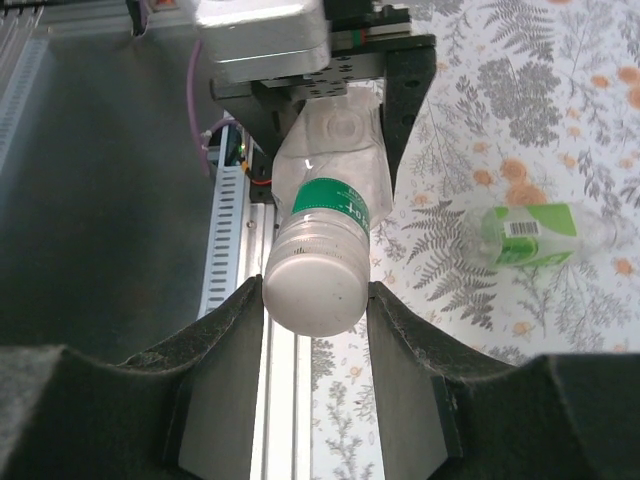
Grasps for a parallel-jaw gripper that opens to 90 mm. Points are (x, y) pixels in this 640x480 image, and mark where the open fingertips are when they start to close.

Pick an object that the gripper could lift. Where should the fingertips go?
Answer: [[526, 202], [561, 274]]

